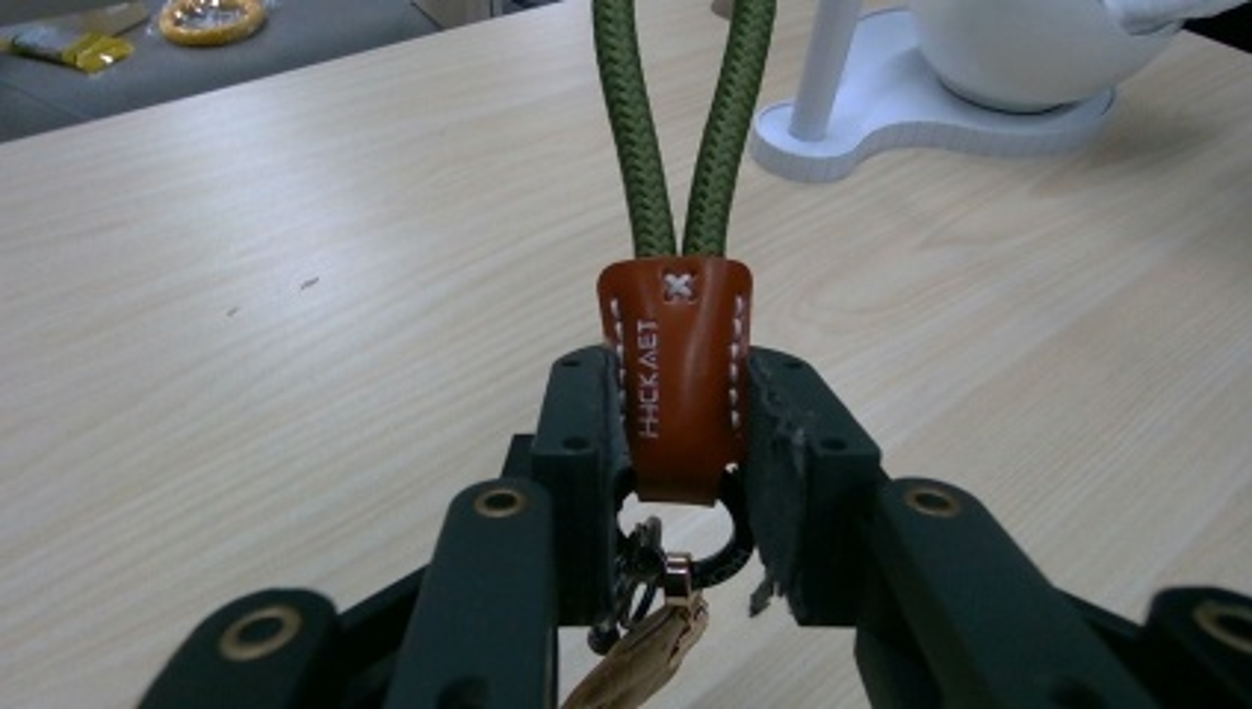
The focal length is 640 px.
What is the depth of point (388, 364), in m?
0.255
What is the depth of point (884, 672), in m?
0.069
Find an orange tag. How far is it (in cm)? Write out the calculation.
Location: (674, 299)
Opposite edges: (674, 258), (674, 500)
Size in the image = 500 - 258 = 242 px
Real size ≈ 3.6 cm
Depth = focal length × real size / size in the image = 640 × 3.6 / 242 = 9.5 cm
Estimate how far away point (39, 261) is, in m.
0.289
